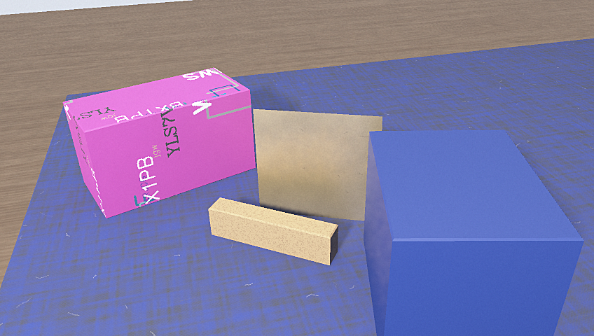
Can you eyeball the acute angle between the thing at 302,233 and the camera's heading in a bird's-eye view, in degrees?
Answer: 66 deg
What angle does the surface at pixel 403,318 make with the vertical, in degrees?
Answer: 0 deg
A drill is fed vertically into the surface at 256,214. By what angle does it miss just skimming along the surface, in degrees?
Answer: 90 deg
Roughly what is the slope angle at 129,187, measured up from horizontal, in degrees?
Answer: 90 deg
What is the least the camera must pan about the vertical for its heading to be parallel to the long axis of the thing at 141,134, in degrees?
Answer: 57 deg
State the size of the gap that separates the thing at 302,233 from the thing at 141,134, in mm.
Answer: 49 millimetres
